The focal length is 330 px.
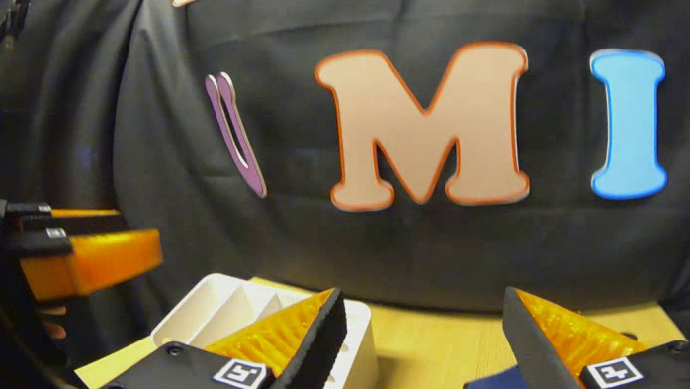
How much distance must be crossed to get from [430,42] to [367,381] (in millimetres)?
655

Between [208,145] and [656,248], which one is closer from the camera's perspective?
[656,248]

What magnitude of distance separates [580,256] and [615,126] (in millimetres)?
289

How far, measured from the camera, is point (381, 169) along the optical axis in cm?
57.6

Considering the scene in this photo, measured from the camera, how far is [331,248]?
709 mm

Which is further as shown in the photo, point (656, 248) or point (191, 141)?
point (191, 141)

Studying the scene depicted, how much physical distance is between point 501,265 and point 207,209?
791mm

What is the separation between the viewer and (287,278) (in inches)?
32.66

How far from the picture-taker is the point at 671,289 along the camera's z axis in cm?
38.7

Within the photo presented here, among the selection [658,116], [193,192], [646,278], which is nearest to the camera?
[658,116]

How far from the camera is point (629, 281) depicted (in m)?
0.43

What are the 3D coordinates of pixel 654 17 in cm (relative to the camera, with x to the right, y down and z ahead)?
(55.2, -37.5, 27.8)

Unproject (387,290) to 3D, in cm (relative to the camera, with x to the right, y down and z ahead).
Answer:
(8.6, 25.1, 69.6)

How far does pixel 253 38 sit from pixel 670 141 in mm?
898

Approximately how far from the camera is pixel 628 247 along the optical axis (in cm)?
41.5

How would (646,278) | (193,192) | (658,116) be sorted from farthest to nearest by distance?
(193,192), (646,278), (658,116)

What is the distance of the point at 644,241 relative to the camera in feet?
1.29

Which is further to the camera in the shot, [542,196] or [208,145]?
[208,145]

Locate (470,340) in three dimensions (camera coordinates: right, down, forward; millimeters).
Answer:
(229, 344, 547)

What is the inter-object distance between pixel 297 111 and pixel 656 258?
2.708 ft

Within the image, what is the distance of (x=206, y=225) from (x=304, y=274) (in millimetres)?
362

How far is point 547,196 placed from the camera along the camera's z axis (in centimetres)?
46.2

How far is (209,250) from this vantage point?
94.1 centimetres
